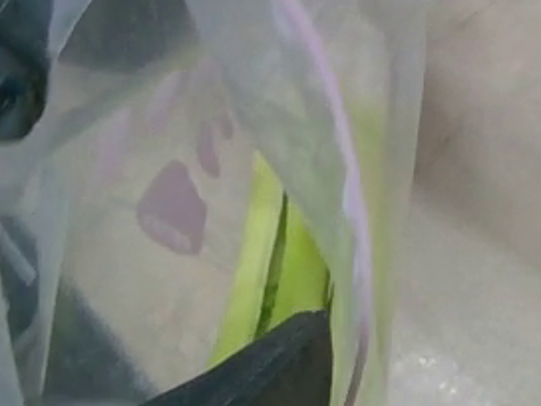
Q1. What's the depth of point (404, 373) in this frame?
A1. 41.8 centimeters or so.

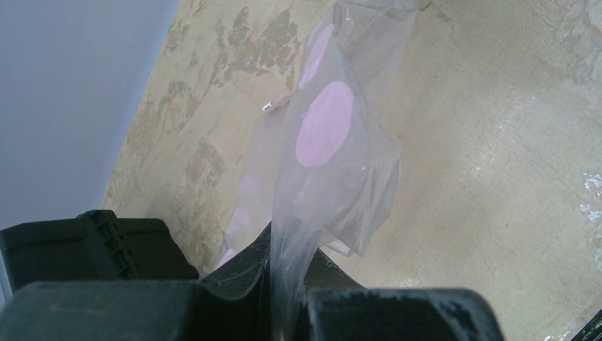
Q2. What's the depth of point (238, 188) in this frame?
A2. 43.7 centimeters or so.

